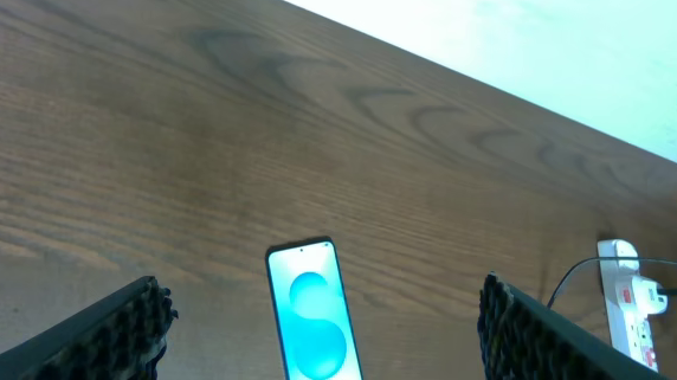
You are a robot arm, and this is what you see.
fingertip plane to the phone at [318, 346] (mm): 188
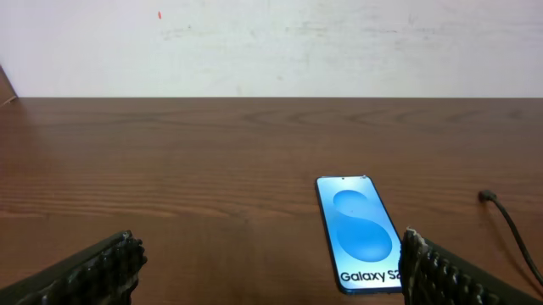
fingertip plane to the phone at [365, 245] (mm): 138
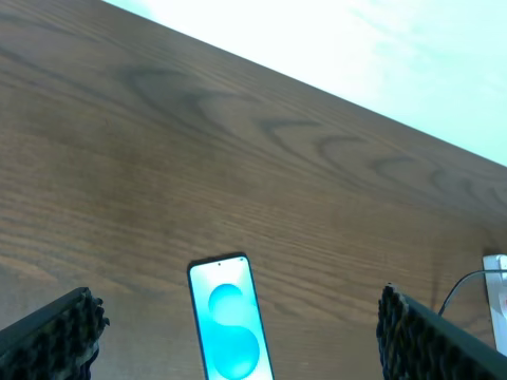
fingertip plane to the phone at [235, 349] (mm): 188
